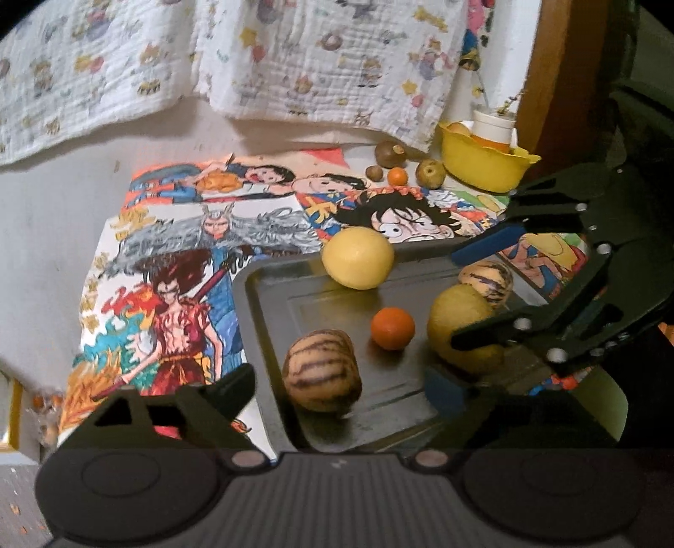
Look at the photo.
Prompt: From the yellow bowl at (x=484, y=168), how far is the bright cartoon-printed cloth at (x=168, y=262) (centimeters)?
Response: 52.8cm

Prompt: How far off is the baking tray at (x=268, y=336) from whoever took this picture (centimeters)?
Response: 23.5cm

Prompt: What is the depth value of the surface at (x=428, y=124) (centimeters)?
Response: 52.7cm

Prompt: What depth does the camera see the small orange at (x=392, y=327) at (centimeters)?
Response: 22.8cm

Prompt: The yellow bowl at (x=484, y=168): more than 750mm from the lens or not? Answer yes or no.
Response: no

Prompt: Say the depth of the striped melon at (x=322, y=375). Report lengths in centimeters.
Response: 16.0cm

